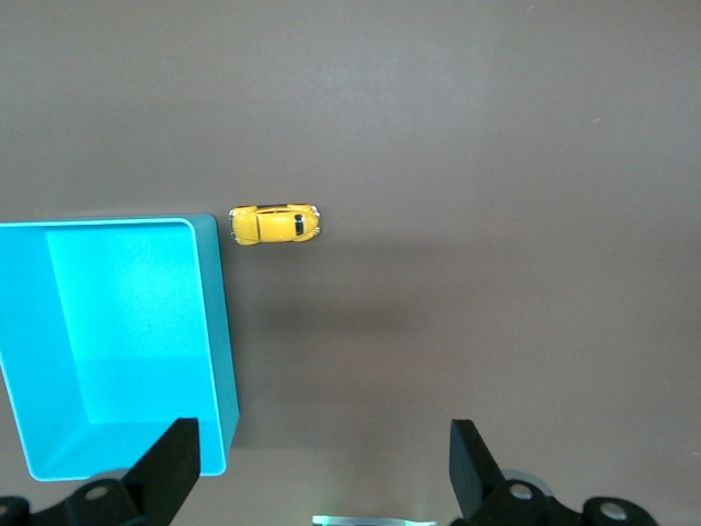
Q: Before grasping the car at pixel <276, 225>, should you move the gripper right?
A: No
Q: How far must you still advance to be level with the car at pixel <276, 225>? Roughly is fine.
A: 353mm
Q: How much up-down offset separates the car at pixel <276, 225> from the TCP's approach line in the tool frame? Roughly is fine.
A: Up by 83mm
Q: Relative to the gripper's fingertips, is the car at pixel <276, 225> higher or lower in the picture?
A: Higher
